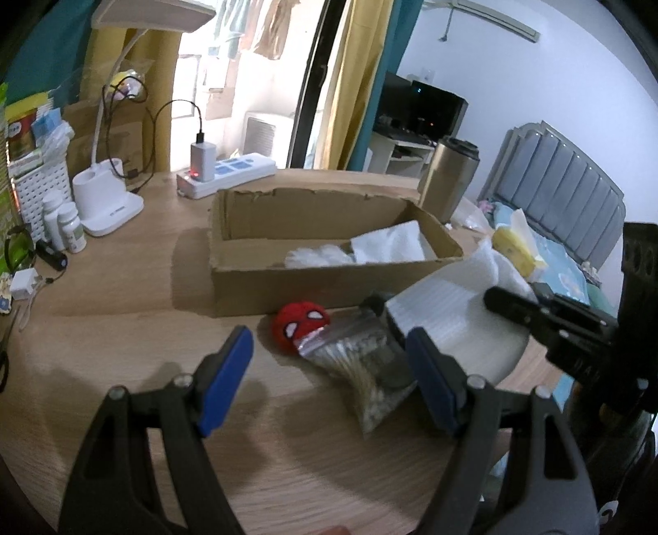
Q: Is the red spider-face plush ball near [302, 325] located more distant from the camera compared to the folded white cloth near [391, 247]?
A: no
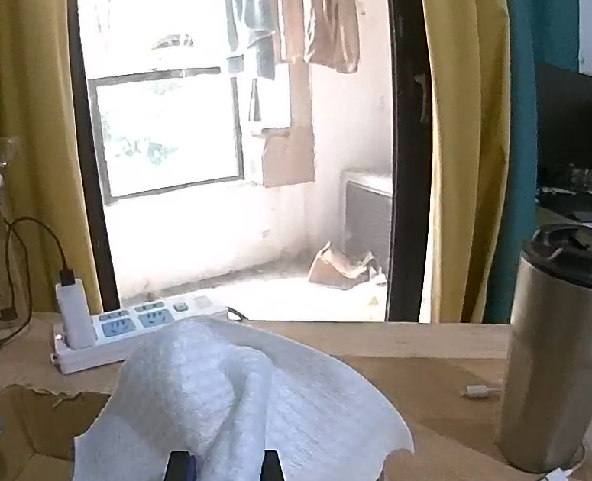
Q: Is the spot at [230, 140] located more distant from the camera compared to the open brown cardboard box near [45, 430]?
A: yes
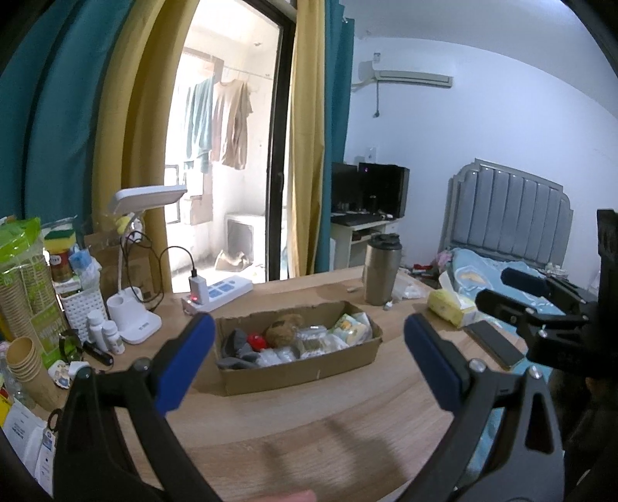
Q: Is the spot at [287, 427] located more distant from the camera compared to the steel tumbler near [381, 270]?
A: no
